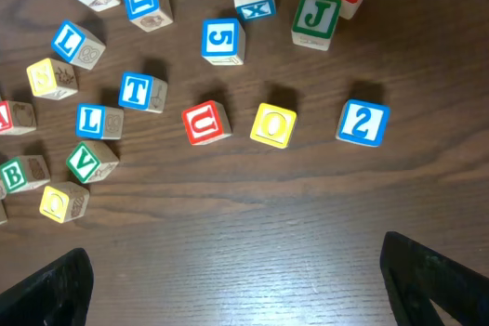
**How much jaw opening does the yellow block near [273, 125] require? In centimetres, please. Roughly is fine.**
Just about 3 cm.

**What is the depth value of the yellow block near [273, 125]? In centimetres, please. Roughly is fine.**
Estimated at 24 cm.

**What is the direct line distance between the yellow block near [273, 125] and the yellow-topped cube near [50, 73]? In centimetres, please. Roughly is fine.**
Estimated: 22 cm.

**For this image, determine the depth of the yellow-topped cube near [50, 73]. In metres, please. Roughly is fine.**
It's roughly 0.29 m from the lens.

